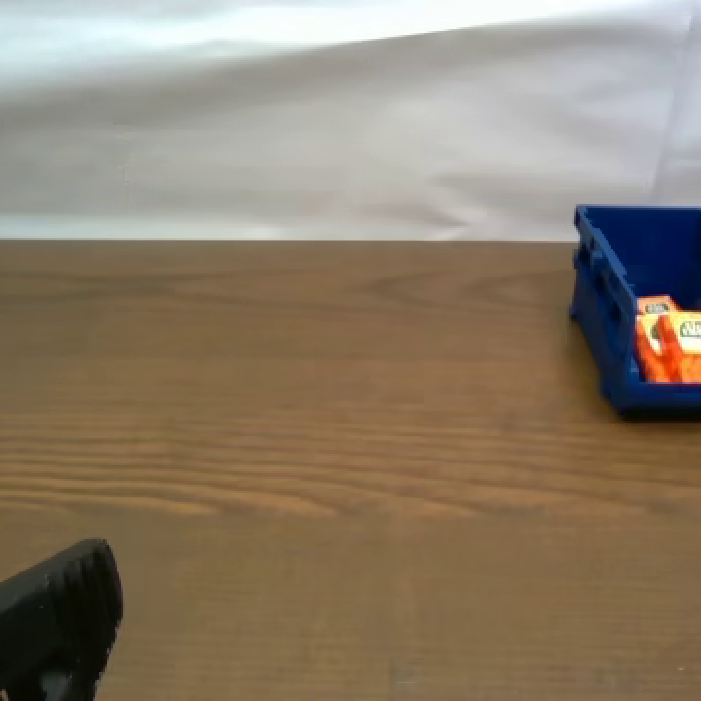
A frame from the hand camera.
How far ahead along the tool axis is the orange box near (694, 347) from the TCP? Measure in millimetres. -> That'd be 284 mm.
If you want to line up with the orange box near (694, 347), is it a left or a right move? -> Going by the photo, right.
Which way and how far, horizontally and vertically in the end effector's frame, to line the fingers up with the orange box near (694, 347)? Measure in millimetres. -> Shift 154 mm to the right and 95 mm down.
